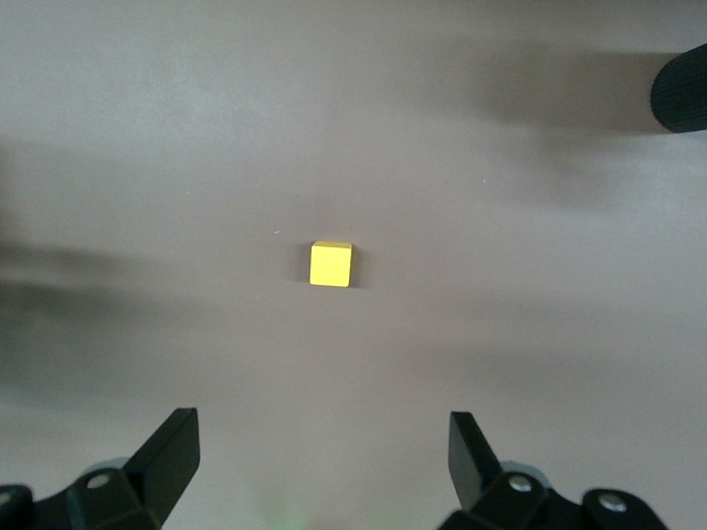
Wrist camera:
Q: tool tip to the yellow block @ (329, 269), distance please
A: 0.386 meters
